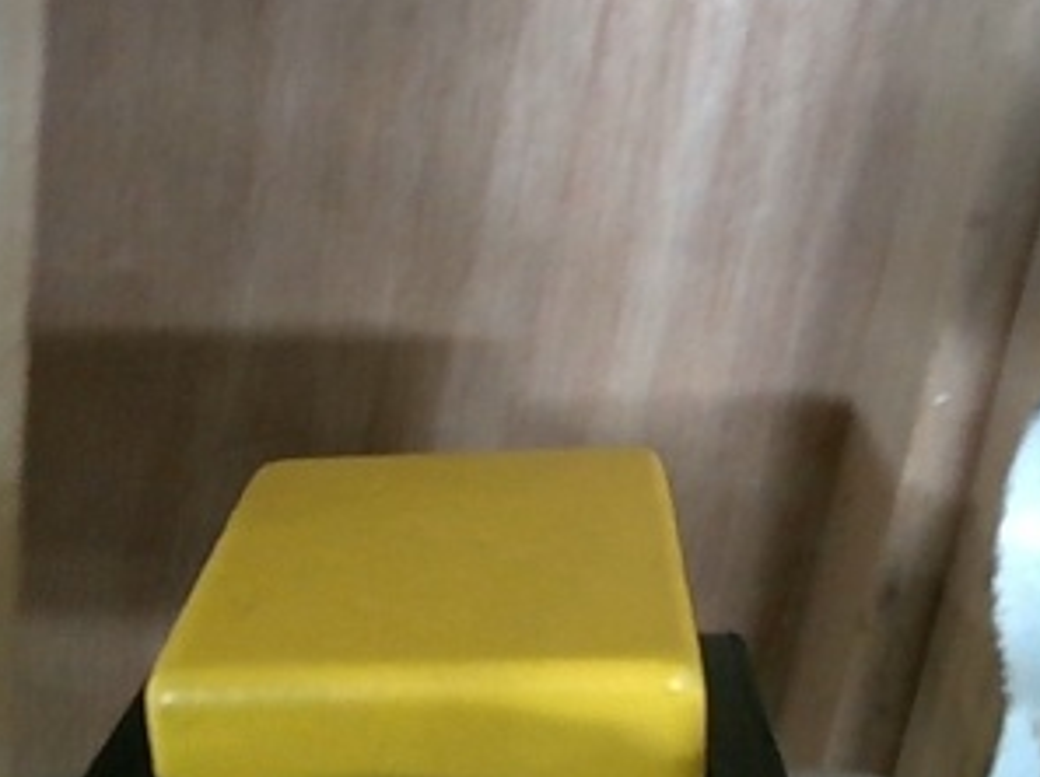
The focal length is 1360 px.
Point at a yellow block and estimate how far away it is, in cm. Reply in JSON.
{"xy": [432, 698], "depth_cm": 11.8}
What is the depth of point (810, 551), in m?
0.227
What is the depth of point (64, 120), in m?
0.220
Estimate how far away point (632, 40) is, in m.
0.209
